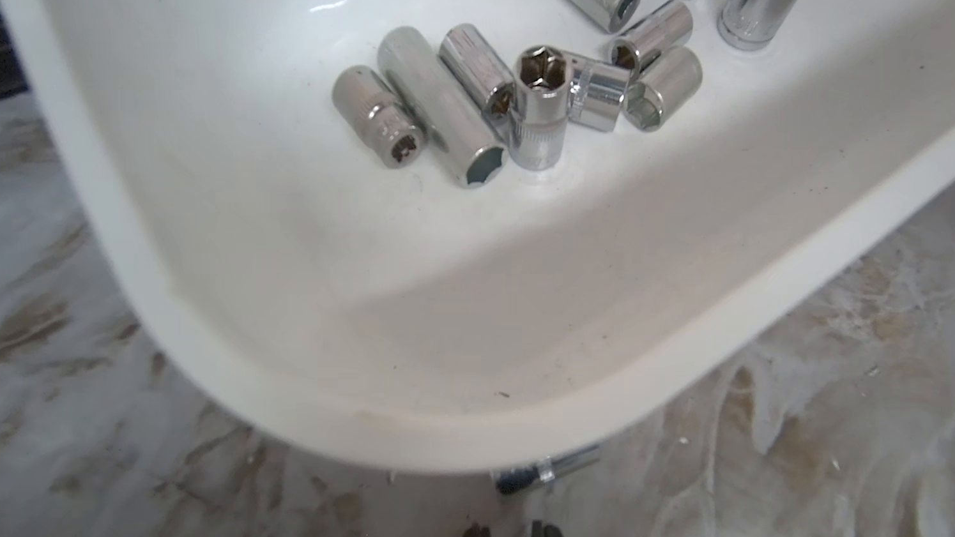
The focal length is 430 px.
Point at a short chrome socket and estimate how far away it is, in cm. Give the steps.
Pixel: (370, 106)
Endpoints: (356, 133), (398, 99)
Span in pixels = √((398 - 356)² + (133 - 99)²) = 54 px
Actual span ≈ 1.5 cm
Depth = focal length · actual span / span in pixels = 430 · 1.5 / 54 = 11.9 cm
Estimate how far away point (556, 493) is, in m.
0.108
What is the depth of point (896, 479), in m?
0.112
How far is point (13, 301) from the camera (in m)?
0.118
